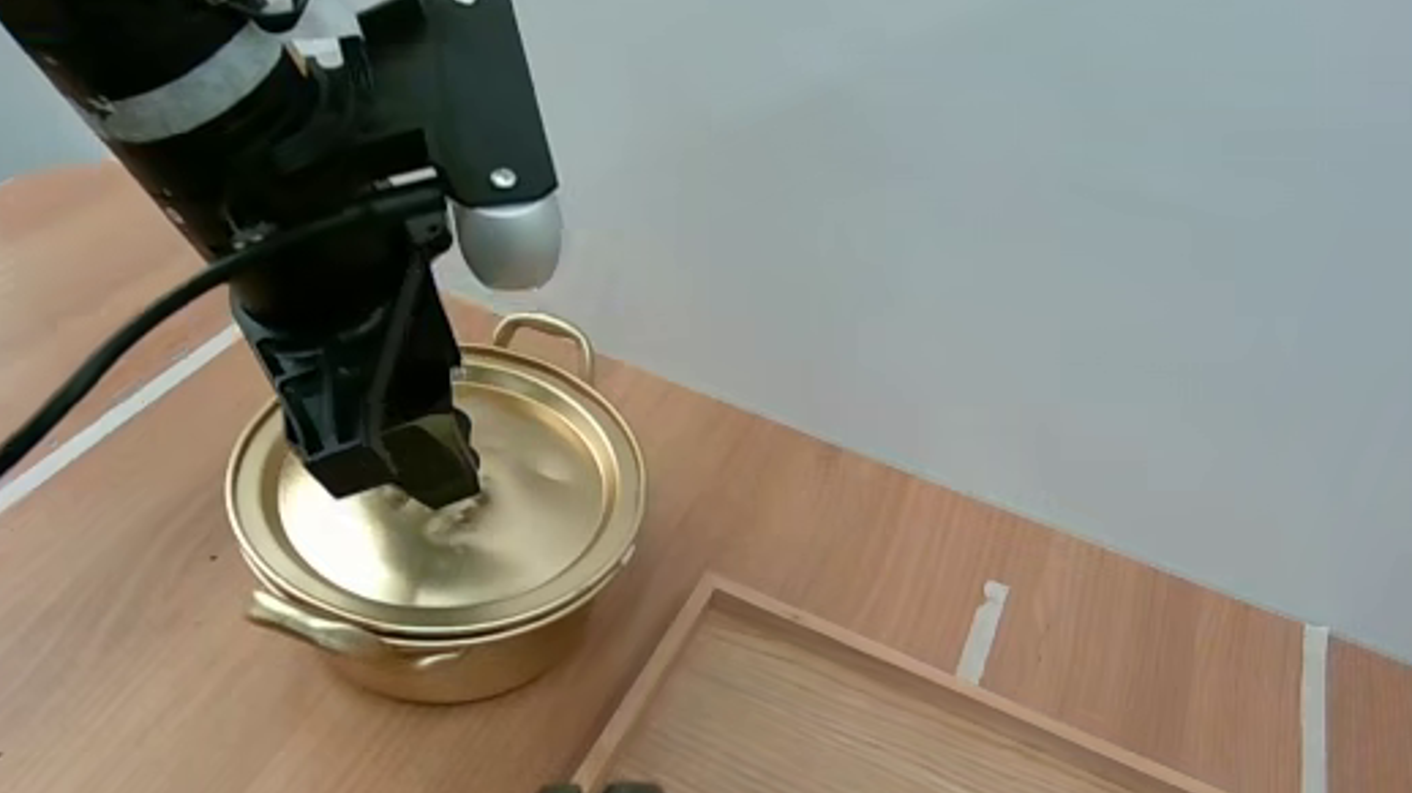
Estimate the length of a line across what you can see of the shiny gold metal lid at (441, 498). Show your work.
Actual size ≈ 16.6 cm
Opposite edges: (251, 568), (627, 431)
Apparent size = √((627 - 251)² + (568 - 431)²) = 400 px
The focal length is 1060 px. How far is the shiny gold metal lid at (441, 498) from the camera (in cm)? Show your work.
Distance from the camera = focal length · actual size / apparent size = 1060 · 16.6 / 400 = 44.0 cm
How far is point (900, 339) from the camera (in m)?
0.539
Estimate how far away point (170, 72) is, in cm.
24.7
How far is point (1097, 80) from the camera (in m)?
0.421
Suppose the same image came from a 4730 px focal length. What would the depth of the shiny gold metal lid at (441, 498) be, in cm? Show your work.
Distance from the camera = focal length · actual size / apparent size = 4730 · 16.6 / 400 = 196.3 cm
